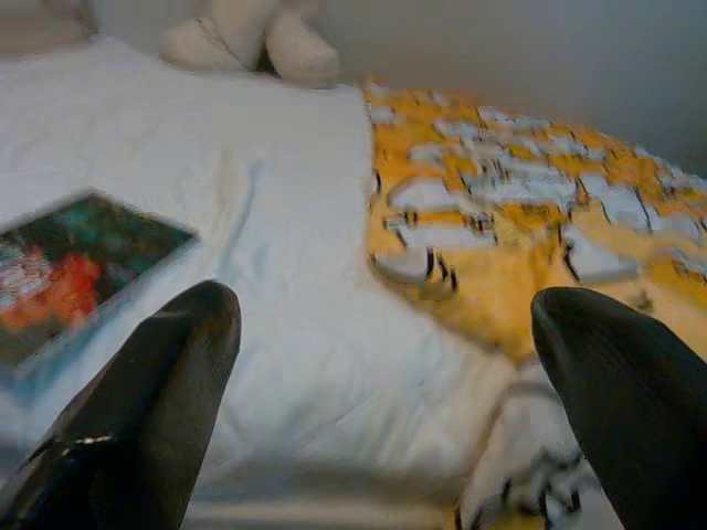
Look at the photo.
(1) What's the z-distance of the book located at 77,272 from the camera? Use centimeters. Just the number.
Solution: 37.4
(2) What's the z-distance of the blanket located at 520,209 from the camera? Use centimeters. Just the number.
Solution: 64.9
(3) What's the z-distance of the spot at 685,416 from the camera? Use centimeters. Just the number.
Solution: 6.0
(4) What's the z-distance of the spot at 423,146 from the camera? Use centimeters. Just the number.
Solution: 85.0
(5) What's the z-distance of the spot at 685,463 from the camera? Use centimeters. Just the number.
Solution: 6.0
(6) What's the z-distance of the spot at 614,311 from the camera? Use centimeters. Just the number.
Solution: 8.0
